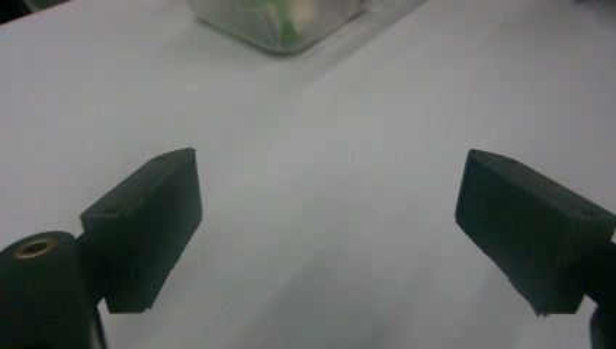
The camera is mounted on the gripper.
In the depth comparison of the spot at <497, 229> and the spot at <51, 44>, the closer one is the spot at <497, 229>.
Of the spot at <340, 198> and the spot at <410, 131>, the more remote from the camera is the spot at <410, 131>.
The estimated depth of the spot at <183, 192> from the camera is 0.086 m.
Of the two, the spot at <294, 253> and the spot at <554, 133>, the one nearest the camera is the spot at <294, 253>.
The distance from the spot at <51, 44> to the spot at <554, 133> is 0.391 m.
